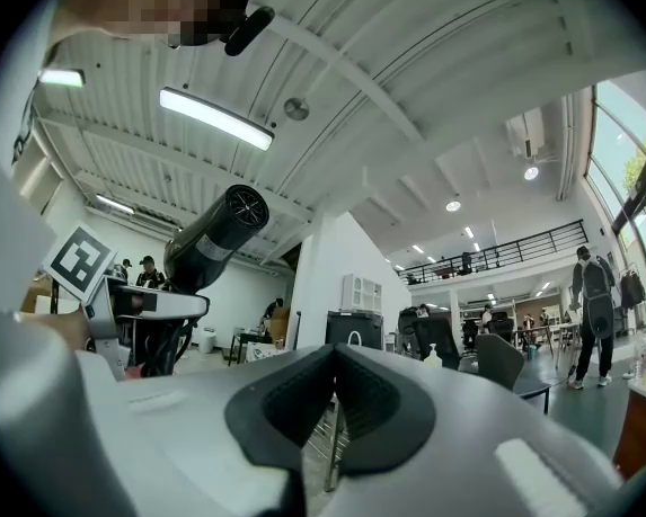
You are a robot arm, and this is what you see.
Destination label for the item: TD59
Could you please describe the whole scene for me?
The view looks out over the dark jaws of a gripper into a bright, open indoor space with a high ceiling and long lights. A dark, cylindrical object is on the left near a black and white square marker, and there are chairs, tables and several people further back. A railed upper level and tall windows can be seen on the right.
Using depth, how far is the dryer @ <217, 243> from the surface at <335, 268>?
~11 ft
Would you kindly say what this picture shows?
It shows a wide-angle view from a gripper in a large, bright workspace with people, chairs and tables in the background.
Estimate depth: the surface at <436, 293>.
~19 ft
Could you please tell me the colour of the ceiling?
White
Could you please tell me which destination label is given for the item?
The destination label given is TD59.
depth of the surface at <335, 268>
~11 ft
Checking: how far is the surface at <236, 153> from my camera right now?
~6 ft
